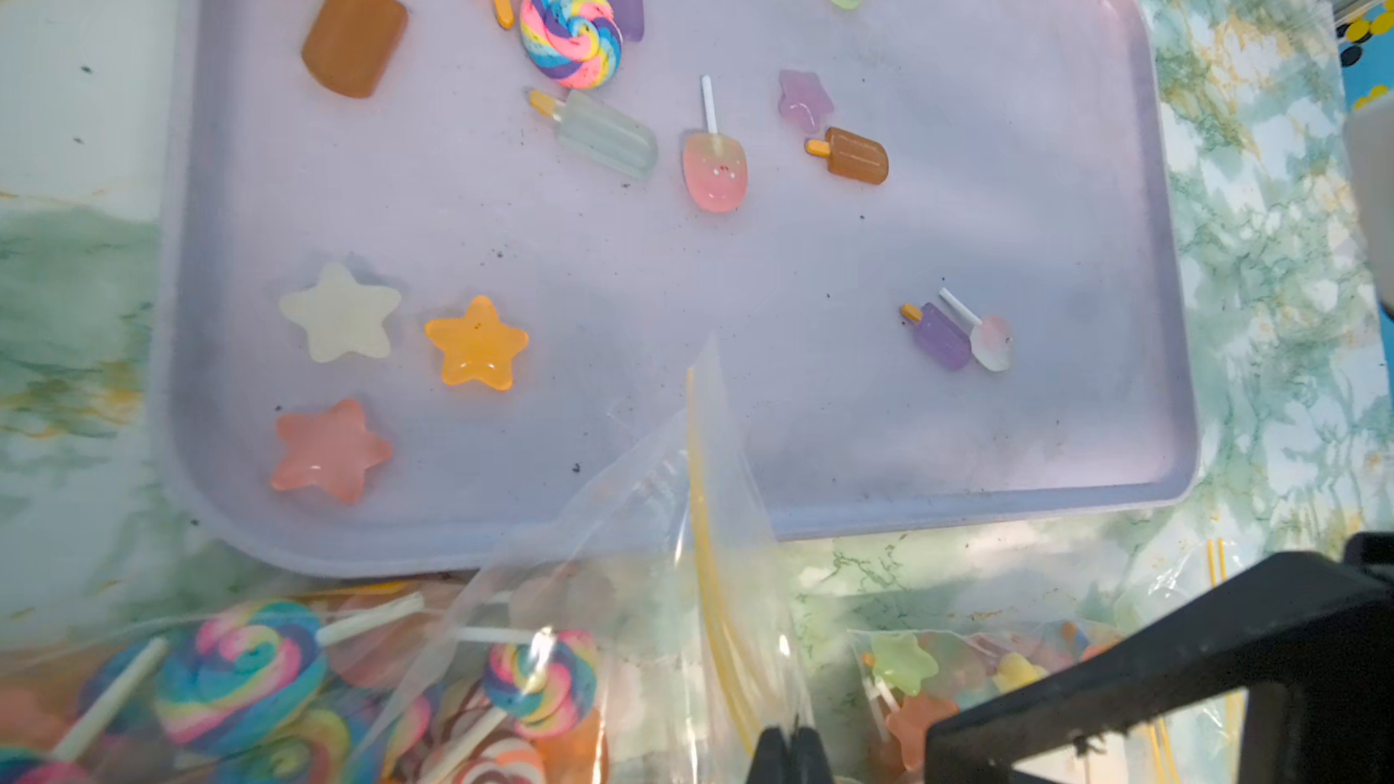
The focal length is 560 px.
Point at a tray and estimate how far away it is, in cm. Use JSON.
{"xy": [988, 68], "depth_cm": 25.9}
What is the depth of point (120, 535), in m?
0.116
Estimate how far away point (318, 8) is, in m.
0.137
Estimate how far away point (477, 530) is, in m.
0.141
